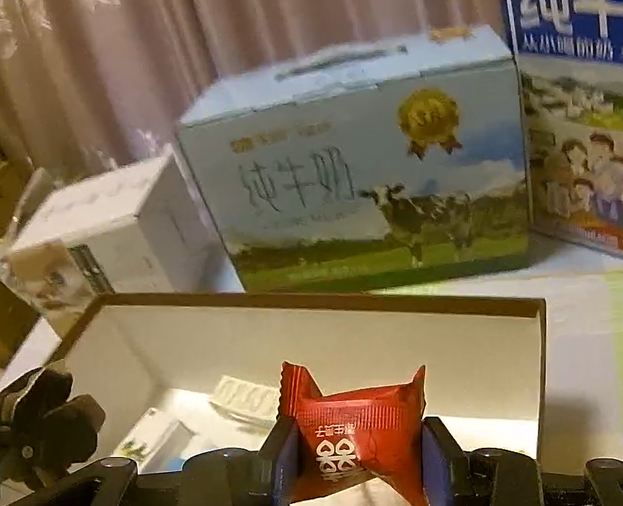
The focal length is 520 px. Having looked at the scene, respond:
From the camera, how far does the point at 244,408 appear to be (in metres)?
0.370

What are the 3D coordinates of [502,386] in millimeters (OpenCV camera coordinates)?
(124, 86, 321)

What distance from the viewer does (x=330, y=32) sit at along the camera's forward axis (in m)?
1.310

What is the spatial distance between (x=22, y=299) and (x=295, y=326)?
3.662 feet

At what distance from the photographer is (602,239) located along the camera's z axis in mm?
441

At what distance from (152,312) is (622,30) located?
0.420 meters

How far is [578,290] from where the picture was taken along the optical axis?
0.423 m

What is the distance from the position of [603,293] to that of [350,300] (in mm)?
246

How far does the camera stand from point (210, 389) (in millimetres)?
444

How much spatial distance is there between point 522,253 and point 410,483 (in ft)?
1.228

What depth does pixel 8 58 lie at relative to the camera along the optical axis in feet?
4.896

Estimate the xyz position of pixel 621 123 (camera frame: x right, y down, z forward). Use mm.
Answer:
(245, -110, 366)

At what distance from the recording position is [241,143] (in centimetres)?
42.4

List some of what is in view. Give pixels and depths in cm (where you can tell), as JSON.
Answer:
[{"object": "red candy", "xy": [355, 436], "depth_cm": 12.7}, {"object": "box", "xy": [538, 379]}]

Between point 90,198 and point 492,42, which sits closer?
point 492,42

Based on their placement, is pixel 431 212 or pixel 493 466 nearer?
pixel 493 466

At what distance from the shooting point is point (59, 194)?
60.6 centimetres

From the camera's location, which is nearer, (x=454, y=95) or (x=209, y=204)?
(x=454, y=95)
